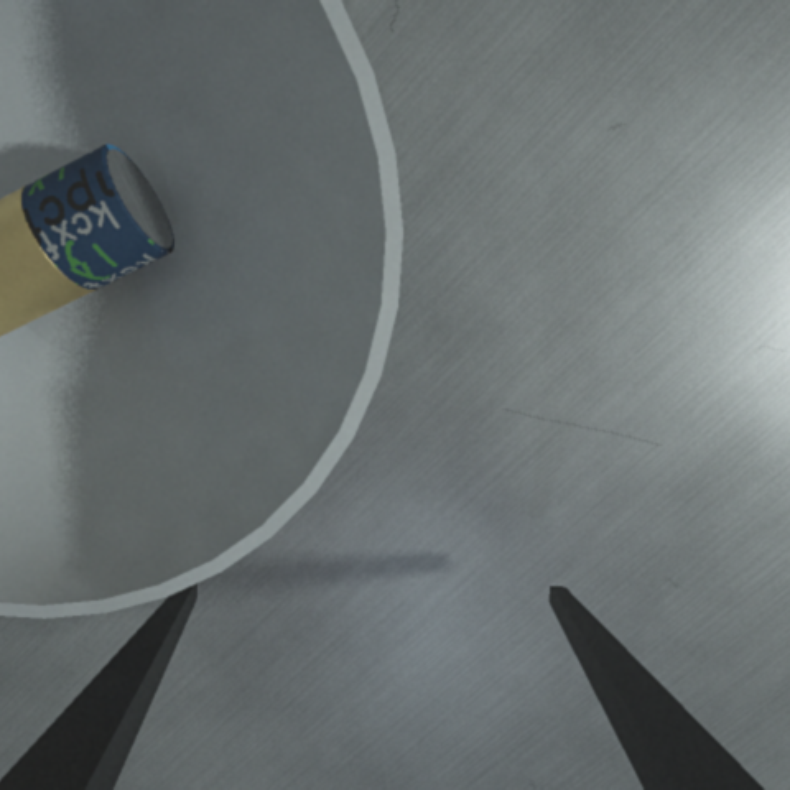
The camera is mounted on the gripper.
Prompt: How much approach distance remains between the fingertips and the bowl at pixel (147,367)? Answer in a sentence.
Response: Along where the gripper points, the separation between its tips and the bowl at pixel (147,367) is 0.8 inches.

Prompt: By how much should the gripper move forward to bring its tips level with the spot at (603,18)? Answer in a sentence.
Response: Depth-wise, along the approach, the spot at (603,18) lies in front of the fingers by 0.7 inches.

Prompt: Calculate the gripper-frame translation, excluding approach, that aligns the gripper with the bowl at pixel (147,367). Answer in a sentence.
Response: Lining up the fingers on the bowl at pixel (147,367) means moving them 2.3 inches left and 2.2 inches up.

Prompt: How far must you still advance to be level with the spot at (501,28)? Answer in a sentence.
Response: The forward offset of the spot at (501,28) from the gripper's fingertips along the tool axis is 0.8 inches.

Prompt: How should I move — left/right, up/down — so the gripper aims at the battery at pixel (41,246)? Answer in a sentence.
Response: Lining up the fingers on the battery at pixel (41,246) means moving them 2.8 inches left and 3.4 inches up.

